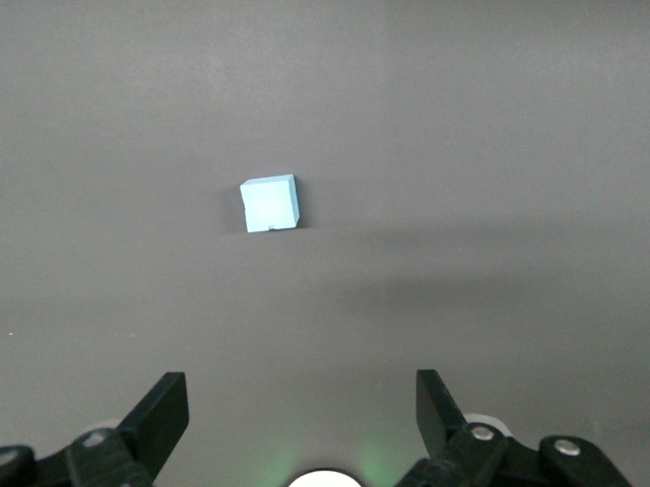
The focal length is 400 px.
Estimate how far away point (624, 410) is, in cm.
62.3
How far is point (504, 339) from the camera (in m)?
0.588
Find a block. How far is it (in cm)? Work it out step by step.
Pixel: (269, 198)
Endpoints: (266, 178), (273, 229)
Span in the image = sqrt((273 - 266)**2 + (229 - 178)**2) = 51 px
Physical span ~ 6.3 cm
Depth = focal length * physical span / span in the image = 400 * 6.3 / 51 = 49.4 cm
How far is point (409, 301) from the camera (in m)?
0.572
